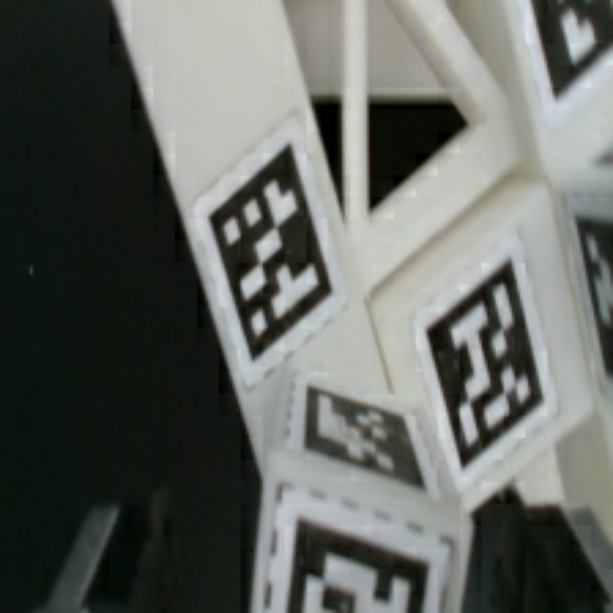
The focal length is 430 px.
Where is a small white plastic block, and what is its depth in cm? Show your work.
Location: (327, 540)
Edges: (261, 531), (466, 550)
Size in pixels = sqrt((466 - 261)**2 + (550 - 531)**2) = 206 px
Physical size ~ 3.1 cm
Distance from the camera = focal length * physical size / size in pixels = 430 * 3.1 / 206 = 6.5 cm
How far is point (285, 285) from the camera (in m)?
0.095
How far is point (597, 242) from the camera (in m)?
0.088
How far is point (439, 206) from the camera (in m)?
0.103
